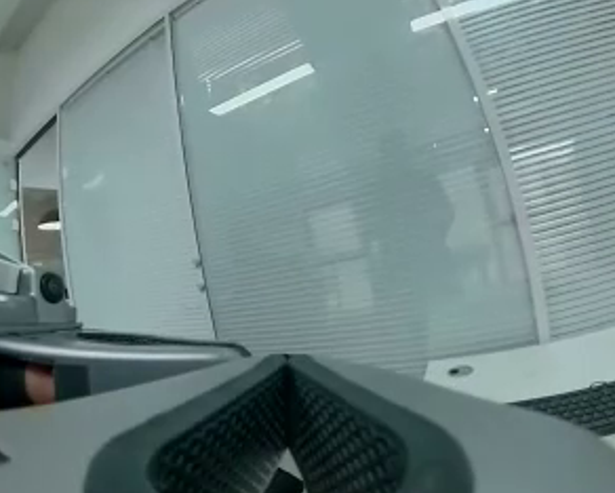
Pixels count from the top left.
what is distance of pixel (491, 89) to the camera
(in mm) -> 705
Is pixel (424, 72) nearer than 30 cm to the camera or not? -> nope
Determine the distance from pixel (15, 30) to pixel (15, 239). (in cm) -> 178.7
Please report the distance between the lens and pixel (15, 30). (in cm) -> 168.6
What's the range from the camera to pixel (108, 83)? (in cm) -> 129.3
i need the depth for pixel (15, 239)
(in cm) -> 181.0
